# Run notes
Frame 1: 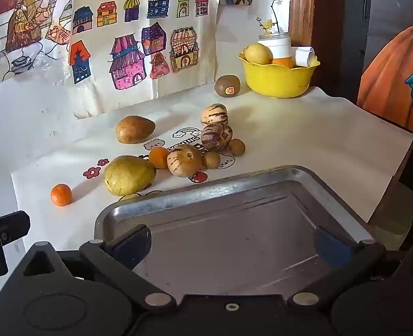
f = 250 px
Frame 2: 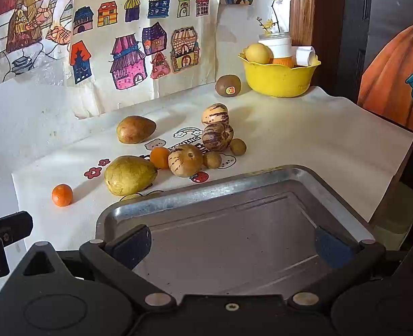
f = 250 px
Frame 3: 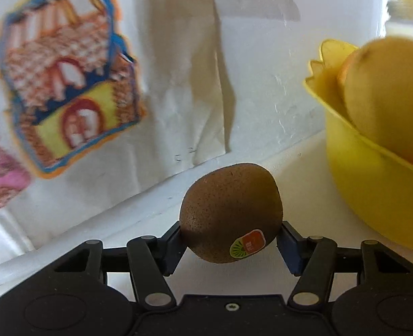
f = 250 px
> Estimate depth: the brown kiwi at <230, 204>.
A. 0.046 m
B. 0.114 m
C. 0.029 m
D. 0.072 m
B.
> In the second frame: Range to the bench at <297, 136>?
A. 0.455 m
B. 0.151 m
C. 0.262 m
A.
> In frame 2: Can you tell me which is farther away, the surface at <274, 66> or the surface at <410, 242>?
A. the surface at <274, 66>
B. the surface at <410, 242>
B.
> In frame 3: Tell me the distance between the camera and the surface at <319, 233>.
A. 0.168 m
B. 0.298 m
A.
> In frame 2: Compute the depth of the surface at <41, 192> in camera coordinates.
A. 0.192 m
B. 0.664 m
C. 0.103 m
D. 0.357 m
D.
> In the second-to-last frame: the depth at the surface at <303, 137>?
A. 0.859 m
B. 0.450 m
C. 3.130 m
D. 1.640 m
B.
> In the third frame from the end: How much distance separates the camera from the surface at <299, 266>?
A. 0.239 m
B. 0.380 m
A.
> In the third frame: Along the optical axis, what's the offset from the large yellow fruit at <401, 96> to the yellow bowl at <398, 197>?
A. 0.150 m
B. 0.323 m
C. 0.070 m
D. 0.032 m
D.
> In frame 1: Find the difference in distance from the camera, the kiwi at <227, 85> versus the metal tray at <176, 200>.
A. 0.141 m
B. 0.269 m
B.
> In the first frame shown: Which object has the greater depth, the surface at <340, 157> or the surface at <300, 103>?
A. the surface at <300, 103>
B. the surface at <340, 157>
A.
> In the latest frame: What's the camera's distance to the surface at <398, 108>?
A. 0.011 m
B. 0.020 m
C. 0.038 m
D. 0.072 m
D.
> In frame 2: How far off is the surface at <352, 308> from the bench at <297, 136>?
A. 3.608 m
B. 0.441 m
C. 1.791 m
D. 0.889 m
B.
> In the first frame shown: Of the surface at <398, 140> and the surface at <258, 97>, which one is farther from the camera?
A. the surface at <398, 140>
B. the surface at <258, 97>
B.
